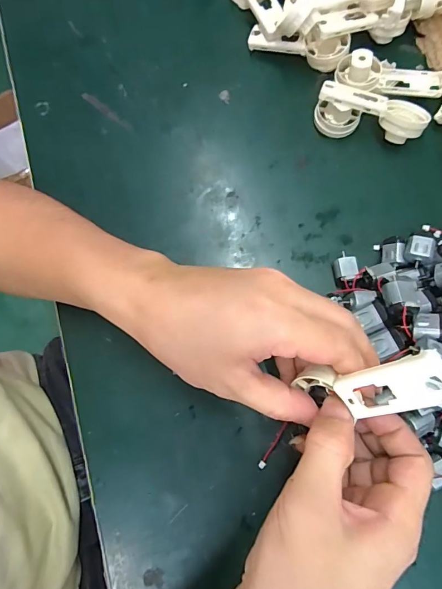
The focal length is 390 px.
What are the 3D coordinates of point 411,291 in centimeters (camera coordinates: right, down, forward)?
(12.5, -0.2, 24.9)

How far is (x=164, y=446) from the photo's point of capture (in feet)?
0.984

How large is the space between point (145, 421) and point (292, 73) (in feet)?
1.105

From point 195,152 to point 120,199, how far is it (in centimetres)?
8.1

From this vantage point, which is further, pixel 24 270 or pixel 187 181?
pixel 187 181

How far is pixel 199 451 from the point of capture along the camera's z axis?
29.7cm

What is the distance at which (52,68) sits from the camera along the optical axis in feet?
1.276

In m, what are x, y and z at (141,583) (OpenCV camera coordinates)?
(-0.054, 0.200, 0.281)

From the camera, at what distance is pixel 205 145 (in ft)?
1.177

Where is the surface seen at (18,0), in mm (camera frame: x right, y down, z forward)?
(-209, -305, 403)

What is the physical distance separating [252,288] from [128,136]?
0.803 feet

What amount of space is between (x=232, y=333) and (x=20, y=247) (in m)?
0.165

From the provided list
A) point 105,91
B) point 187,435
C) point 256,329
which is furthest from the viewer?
point 105,91

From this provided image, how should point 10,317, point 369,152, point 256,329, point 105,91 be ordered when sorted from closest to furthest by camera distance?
point 256,329 → point 369,152 → point 105,91 → point 10,317

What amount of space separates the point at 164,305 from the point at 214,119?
0.234 meters

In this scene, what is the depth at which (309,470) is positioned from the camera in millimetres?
184

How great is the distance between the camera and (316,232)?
1.071 feet

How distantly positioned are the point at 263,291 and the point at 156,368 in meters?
0.154

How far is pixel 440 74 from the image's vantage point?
33.1 centimetres

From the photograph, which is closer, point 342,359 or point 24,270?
point 342,359

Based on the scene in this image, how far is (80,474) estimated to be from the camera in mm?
396

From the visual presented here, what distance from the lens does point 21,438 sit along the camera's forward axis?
1.151 feet
